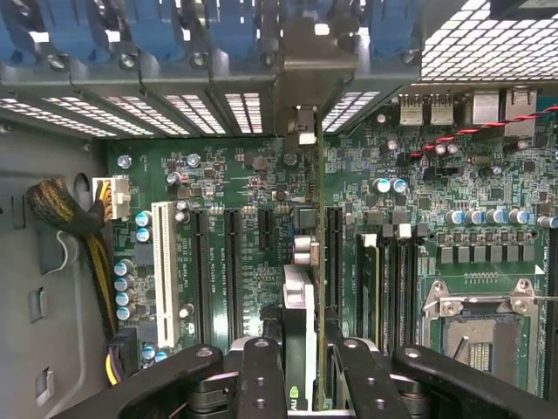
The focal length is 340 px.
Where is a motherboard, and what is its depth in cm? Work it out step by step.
Location: (437, 239)
Opposite edges: (113, 225), (547, 255)
Size in pixels = sqrt((547 - 113)**2 + (255 - 225)**2) = 435 px
Real size ~ 27.6 cm
Distance = focal length * real size / size in pixels = 340 * 27.6 / 435 = 21.6 cm
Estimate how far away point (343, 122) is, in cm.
17.0
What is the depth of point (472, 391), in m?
0.082
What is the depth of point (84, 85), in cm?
10.2
